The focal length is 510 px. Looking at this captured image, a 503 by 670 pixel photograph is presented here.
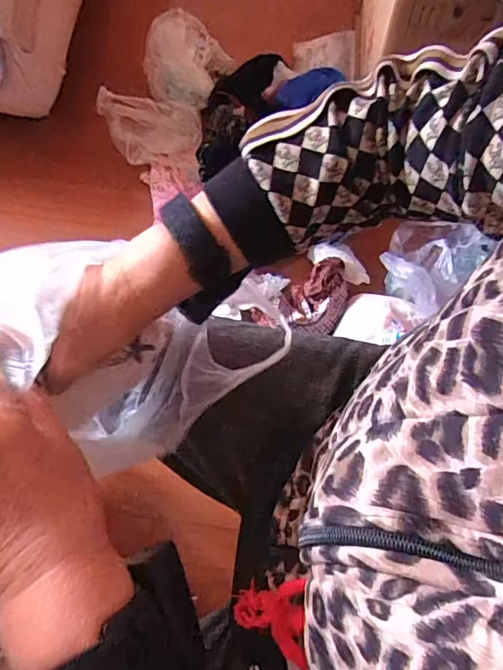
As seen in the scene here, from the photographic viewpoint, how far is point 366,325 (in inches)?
31.98

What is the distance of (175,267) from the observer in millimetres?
329

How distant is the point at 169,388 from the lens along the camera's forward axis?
1.524ft

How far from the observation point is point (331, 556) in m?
0.213

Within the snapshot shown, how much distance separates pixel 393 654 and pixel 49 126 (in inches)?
45.17

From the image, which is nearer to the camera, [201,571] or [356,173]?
[356,173]

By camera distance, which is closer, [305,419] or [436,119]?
[436,119]

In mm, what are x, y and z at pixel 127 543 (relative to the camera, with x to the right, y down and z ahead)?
(-204, 347, 848)

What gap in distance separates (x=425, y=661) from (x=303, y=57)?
121.6 cm

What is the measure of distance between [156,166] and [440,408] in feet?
3.101

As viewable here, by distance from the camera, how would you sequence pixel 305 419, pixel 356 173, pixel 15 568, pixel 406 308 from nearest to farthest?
pixel 15 568 → pixel 356 173 → pixel 305 419 → pixel 406 308

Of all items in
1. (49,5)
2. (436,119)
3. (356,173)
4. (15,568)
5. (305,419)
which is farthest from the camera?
(49,5)

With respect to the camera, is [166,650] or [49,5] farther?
[49,5]

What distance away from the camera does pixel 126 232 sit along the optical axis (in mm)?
1068

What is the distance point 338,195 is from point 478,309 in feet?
0.506

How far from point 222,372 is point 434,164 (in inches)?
9.87

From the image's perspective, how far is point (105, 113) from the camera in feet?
3.425

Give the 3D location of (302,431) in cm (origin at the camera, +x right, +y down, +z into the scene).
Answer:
(4.8, 8.9, 46.4)

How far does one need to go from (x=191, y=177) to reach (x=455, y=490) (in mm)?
936

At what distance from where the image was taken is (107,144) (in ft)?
3.444

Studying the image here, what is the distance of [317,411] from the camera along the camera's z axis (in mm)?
464

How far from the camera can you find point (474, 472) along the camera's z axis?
0.621 feet

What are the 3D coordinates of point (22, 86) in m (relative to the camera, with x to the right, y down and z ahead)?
(-0.386, -0.422, 0.889)
